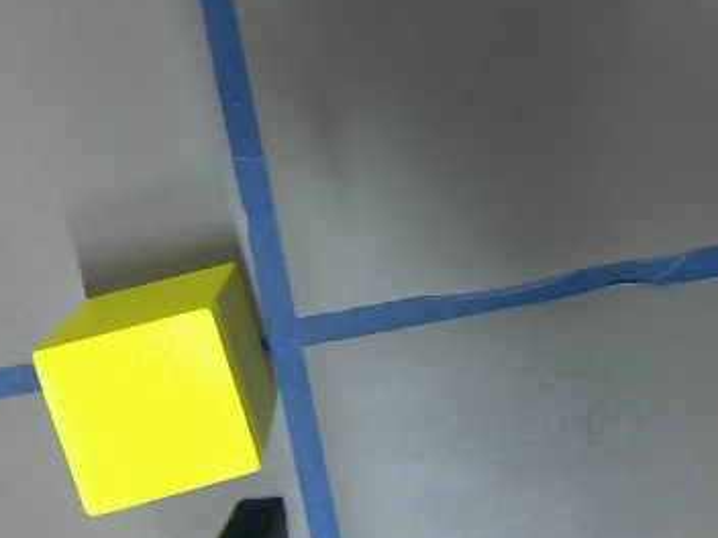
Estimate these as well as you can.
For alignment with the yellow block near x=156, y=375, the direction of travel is left.
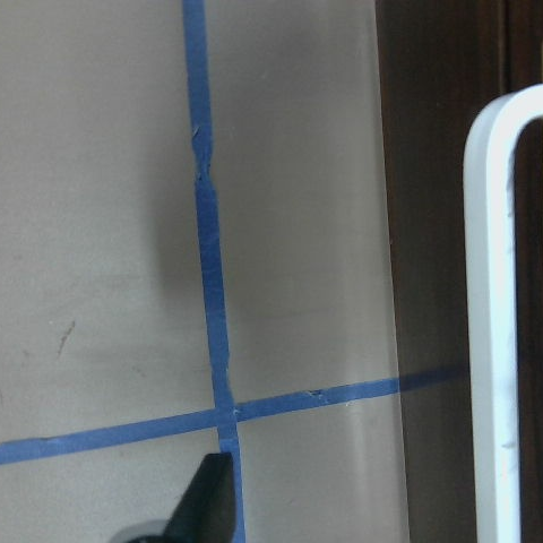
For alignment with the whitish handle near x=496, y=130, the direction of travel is right.
